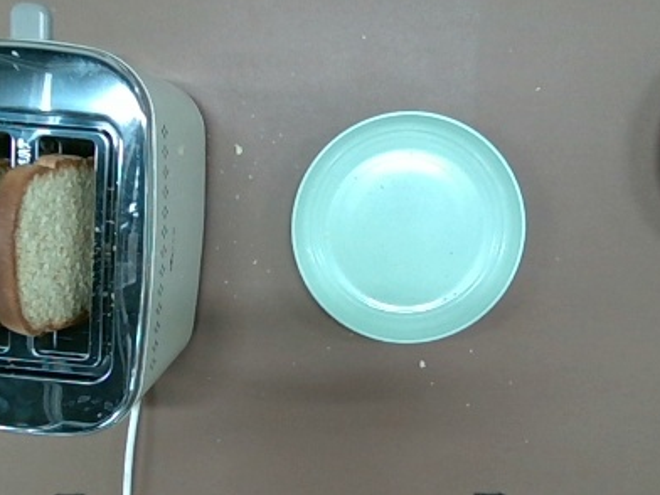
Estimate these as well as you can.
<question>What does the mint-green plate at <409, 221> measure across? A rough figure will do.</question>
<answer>20 cm</answer>
